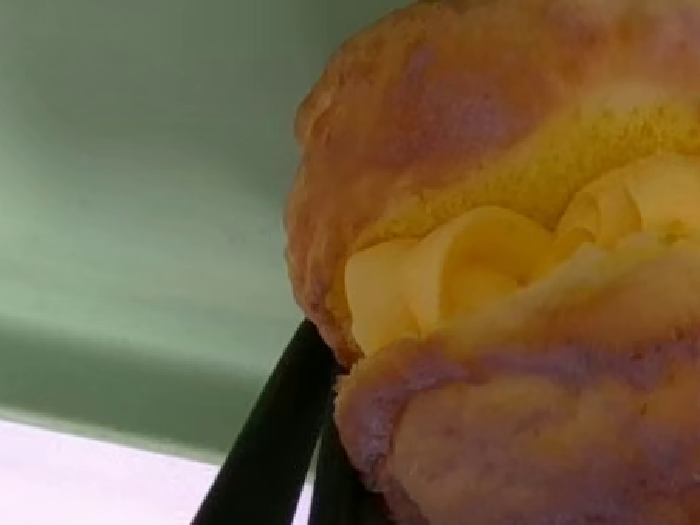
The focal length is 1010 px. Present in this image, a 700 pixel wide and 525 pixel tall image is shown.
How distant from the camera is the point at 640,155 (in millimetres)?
97

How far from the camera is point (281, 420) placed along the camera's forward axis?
0.379ft

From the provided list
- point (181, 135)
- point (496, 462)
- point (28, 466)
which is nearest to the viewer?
point (496, 462)

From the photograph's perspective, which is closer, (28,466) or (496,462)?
(496,462)

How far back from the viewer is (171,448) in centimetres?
14.8

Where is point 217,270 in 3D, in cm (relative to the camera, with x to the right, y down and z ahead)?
(-1.8, 0.1, 14.5)

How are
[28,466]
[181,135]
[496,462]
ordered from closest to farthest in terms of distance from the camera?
[496,462] → [181,135] → [28,466]

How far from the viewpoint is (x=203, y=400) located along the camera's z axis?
6.02 inches

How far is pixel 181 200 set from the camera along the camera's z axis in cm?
14.1

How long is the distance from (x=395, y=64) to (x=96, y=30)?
4.2 centimetres

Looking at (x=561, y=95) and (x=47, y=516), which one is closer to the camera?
(x=561, y=95)

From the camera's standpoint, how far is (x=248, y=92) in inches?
5.18

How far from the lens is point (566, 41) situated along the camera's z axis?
99 mm

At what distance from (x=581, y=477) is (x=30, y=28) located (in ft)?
0.290

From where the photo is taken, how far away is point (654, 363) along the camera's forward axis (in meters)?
0.085

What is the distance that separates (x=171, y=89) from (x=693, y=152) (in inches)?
2.65

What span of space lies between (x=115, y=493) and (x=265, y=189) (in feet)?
0.217

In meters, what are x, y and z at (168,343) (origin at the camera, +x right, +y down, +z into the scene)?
(-0.026, 0.012, 0.153)

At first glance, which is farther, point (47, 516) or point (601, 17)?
point (47, 516)

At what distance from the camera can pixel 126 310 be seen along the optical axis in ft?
0.497

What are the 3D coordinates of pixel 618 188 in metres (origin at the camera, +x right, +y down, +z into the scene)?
(0.026, -0.007, 0.094)

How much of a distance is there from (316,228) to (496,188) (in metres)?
0.022
